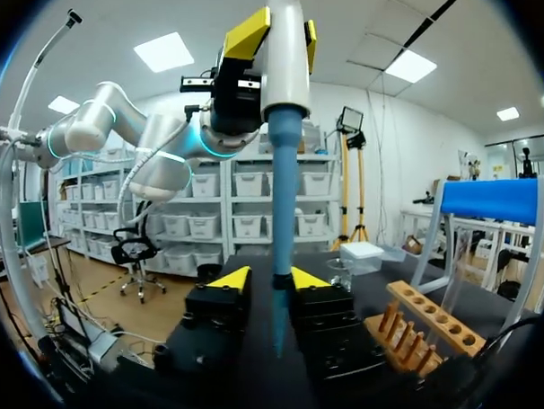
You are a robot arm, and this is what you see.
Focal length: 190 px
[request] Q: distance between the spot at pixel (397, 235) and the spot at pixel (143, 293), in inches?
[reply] 130.7 in.
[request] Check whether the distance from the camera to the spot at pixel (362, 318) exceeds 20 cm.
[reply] Yes.
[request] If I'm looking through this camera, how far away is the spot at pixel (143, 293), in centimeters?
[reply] 136.9 cm.
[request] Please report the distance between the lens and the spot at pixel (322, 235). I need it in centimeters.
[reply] 191.7 cm.
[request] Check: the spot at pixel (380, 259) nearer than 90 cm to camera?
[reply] Yes.
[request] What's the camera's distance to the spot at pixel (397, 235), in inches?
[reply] 94.3 in.
